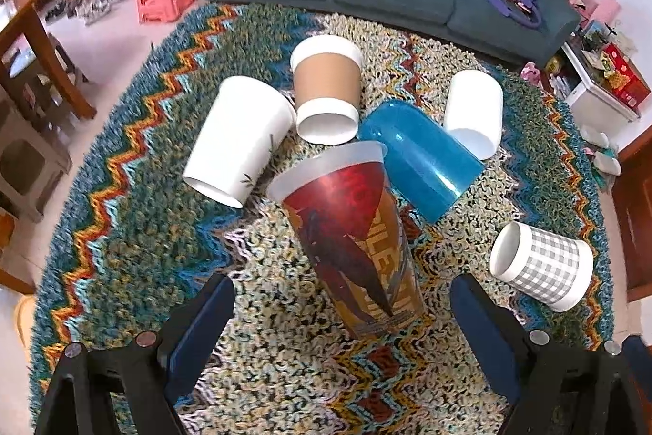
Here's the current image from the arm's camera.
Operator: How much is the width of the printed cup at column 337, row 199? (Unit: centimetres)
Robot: Approx. 6.1 centimetres
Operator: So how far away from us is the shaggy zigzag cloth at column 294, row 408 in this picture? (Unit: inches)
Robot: Approx. 6.7 inches
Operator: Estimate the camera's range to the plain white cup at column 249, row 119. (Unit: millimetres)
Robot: Approx. 199 millimetres
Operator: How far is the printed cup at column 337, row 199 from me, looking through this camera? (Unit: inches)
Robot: Approx. 6.5 inches
